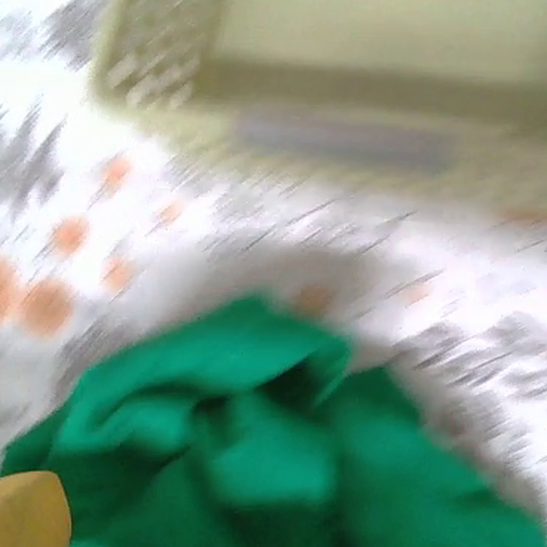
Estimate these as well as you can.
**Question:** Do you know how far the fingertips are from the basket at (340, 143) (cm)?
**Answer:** About 22.7 centimetres.

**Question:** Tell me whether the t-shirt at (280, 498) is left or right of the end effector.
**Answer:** Left.

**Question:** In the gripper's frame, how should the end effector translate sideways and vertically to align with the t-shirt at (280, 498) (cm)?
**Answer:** Left: 1.7 centimetres, down: 7.8 centimetres.

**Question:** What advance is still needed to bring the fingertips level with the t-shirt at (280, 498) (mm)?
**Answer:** About 75 millimetres.

